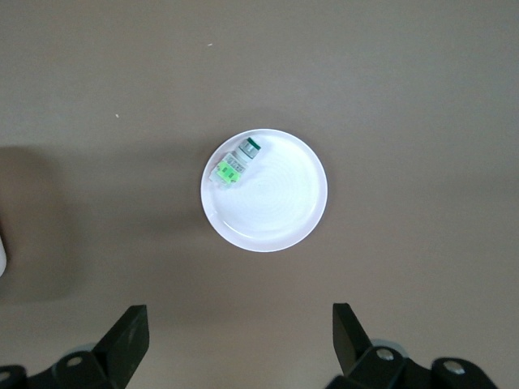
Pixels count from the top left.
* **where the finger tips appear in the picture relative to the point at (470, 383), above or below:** above
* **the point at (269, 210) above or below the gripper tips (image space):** above
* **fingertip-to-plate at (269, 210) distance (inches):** 12
